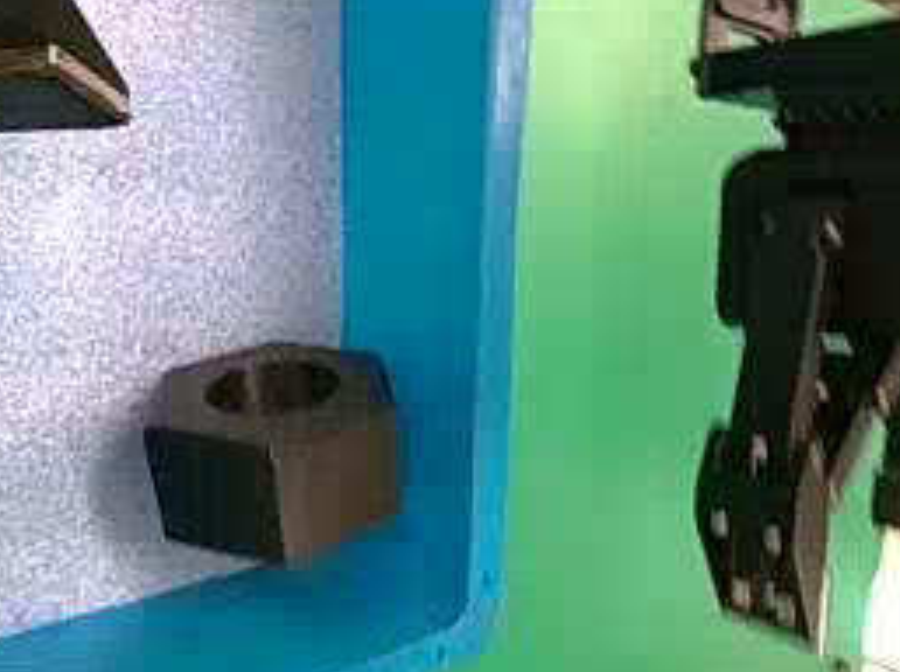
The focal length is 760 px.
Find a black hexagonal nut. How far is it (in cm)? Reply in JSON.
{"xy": [267, 439], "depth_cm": 26.1}
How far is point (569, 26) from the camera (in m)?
0.421
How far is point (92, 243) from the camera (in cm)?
27.5
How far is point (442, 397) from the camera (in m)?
0.308
